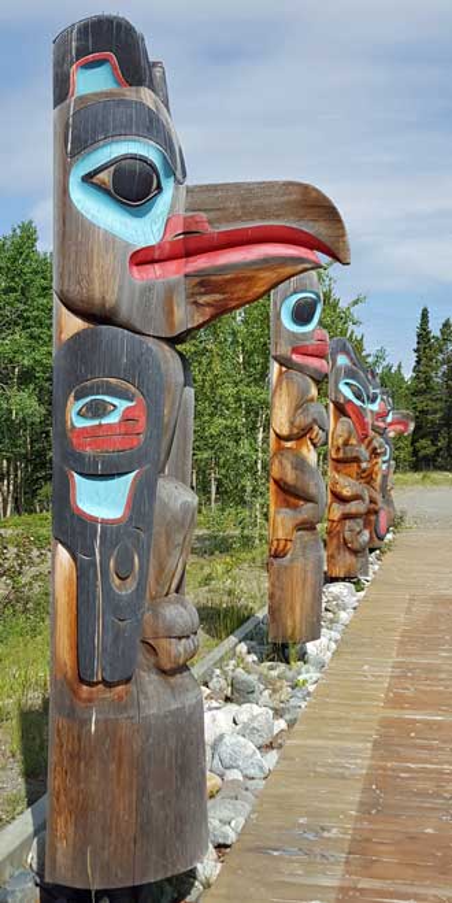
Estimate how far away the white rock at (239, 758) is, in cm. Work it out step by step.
Edge pixels: (209, 766), (268, 767)
Real size ≈ 30.1 cm
Size in pixels = √((268 - 209)² + (767 - 766)²) = 59 px
Focal length ≈ 900 px
Depth = focal length × real size / size in pixels = 900 × 30.1 / 59 = 459.2 cm
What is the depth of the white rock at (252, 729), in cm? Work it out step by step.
Edge pixels: (259, 707), (259, 748)
Real size ≈ 23.3 cm
Size in pixels = 748 - 707 = 41 px
Depth = focal length × real size / size in pixels = 900 × 23.3 / 41 = 511.5 cm
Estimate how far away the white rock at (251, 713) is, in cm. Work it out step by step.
Edge pixels: (236, 724), (269, 709)
Real size ≈ 21.7 cm
Size in pixels = √((269 - 236)² + (724 - 709)²) = 36 px
Depth = focal length × real size / size in pixels = 900 × 21.7 / 36 = 542.5 cm
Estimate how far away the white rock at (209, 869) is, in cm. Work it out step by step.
Edge pixels: (216, 852), (198, 887)
Real size ≈ 15.3 cm
Size in pixels = √((216 - 198)² + (887 - 852)²) = 39 px
Depth = focal length × real size / size in pixels = 900 × 15.3 / 39 = 353.1 cm
